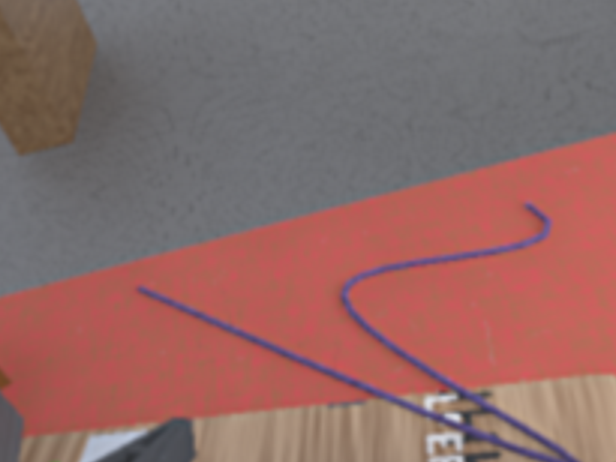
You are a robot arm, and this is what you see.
Question: How much more distant than the surface at x=154, y=397 is the surface at x=470, y=61?
a. 44.0 inches
b. 71.4 inches
Answer: b

Question: The surface at x=22, y=277 or the surface at x=377, y=244: which one is farther away from the camera?
a. the surface at x=22, y=277
b. the surface at x=377, y=244
Answer: a

Question: How far off is the surface at x=335, y=448 from whoever took this picture?
a. 10.4 inches
b. 18.8 inches
Answer: a

Question: Identify the one closer to the camera: the surface at x=277, y=85 or the surface at x=596, y=394.
a. the surface at x=596, y=394
b. the surface at x=277, y=85
Answer: a

